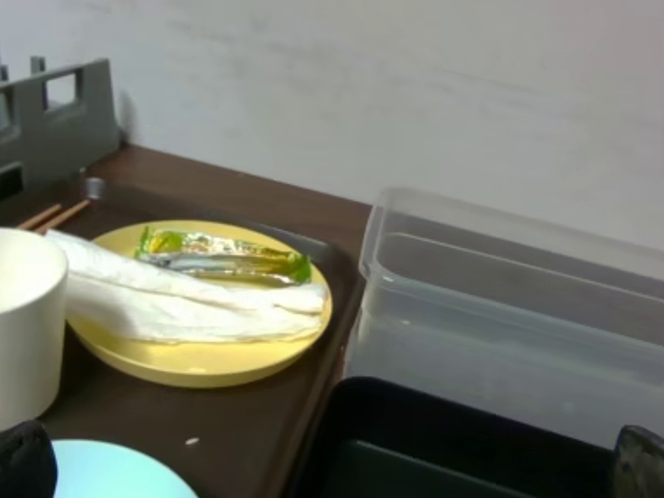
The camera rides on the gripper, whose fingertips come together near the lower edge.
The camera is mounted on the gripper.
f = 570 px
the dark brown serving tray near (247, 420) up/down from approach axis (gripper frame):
13.9 cm down
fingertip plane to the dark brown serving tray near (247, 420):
18.1 cm
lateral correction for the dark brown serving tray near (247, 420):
left
